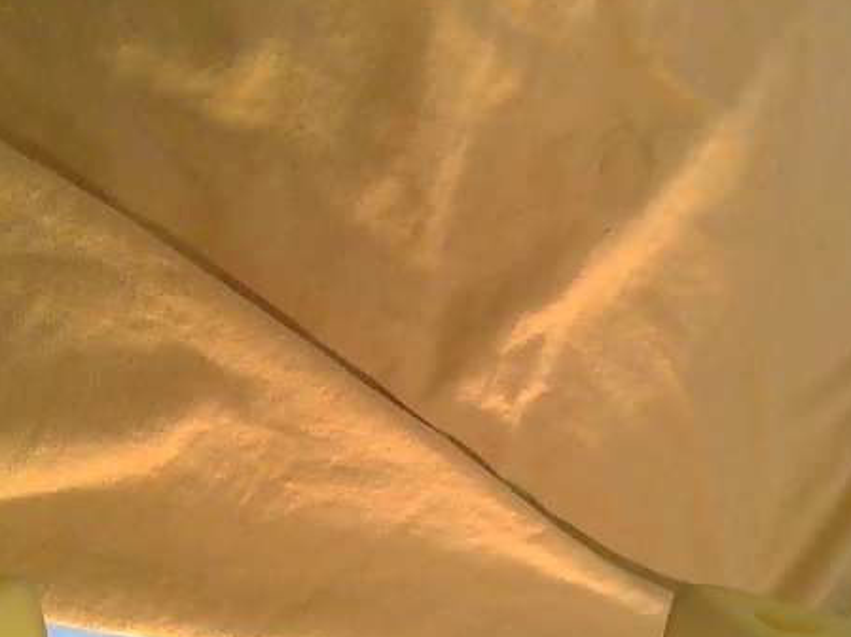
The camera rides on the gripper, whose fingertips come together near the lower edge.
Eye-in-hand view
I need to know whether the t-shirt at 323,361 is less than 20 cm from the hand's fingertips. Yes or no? yes
